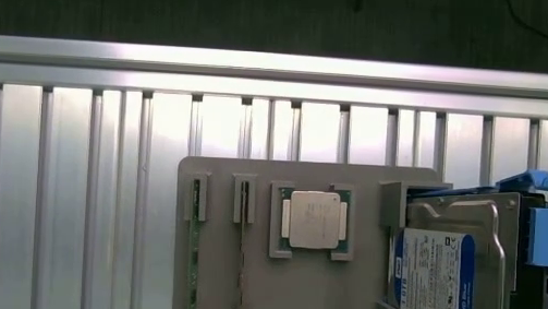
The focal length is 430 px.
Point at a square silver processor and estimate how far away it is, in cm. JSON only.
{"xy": [315, 211], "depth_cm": 32.5}
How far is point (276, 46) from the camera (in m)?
1.203
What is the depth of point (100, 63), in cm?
34.3
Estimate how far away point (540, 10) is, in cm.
125.4
